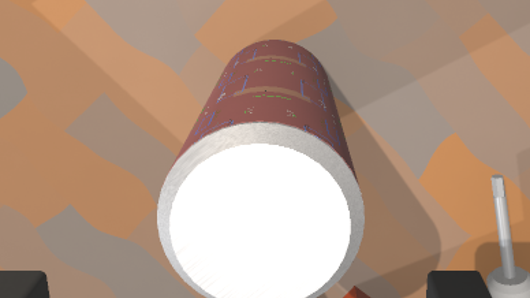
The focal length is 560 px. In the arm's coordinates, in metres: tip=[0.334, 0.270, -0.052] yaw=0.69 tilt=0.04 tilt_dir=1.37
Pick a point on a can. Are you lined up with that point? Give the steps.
Can: at (264, 186)
Going straight down, the gripper lands at: (246, 226)
Offset right in the picture ~ 0.004 m
Offset up in the picture ~ 0.011 m
Picture right, in the arm's axes = (cos(yaw), sin(yaw)) = (cos(0.69), sin(0.69)) = (0.771, 0.637)
Picture up, in the arm's axes = (-sin(yaw), cos(yaw)) = (-0.637, 0.771)
Move = offset right * picture right + offset up * picture up = 0.004 * (0.771, 0.637) + 0.011 * (-0.637, 0.771) = (-0.004, 0.011) m
New position = tip + move = (0.334, 0.270) + (-0.004, 0.011) = (0.330, 0.281) m
Distance to move = sqrt((-0.004)**2 + 0.011**2) = 0.012 m
Lined up (within 0.02 m)? 0.012 < 0.02, so yes
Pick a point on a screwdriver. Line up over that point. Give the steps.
Screwdriver: at (514, 280)
Going straight down, the gripper lands at: (246, 226)
Offset right in the picture ~ 0.121 m
Offset up in the picture ~ -0.094 m
Picture right, in the arm's axes = (cos(yaw), sin(yaw)) = (cos(0.69), sin(0.69)) = (0.771, 0.637)
Picture up, in the arm's axes = (-sin(yaw), cos(yaw)) = (-0.637, 0.771)
Move = offset right * picture right + offset up * picture up = 0.121 * (0.771, 0.637) + (-0.094) * (-0.637, 0.771) = (0.153, 0.005) m
New position = tip + move = (0.334, 0.270) + (0.153, 0.005) = (0.487, 0.275) m
Distance to move = sqrt(0.153**2 + 0.005**2) = 0.153 m
Already lined up (within 0.02 m)? 0.153 >= 0.02, so no
